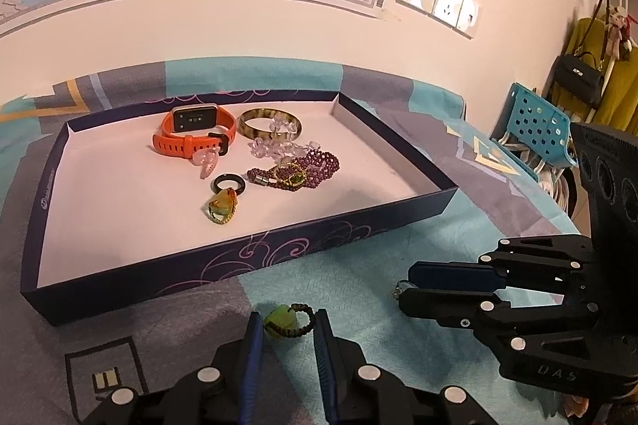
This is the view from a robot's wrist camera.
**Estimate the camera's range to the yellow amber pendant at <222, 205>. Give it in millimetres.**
Approximately 172 millimeters.

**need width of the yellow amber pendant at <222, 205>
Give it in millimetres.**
Just about 18 millimeters.

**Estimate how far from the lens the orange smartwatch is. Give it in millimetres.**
It's roughly 229 millimeters from the lens.

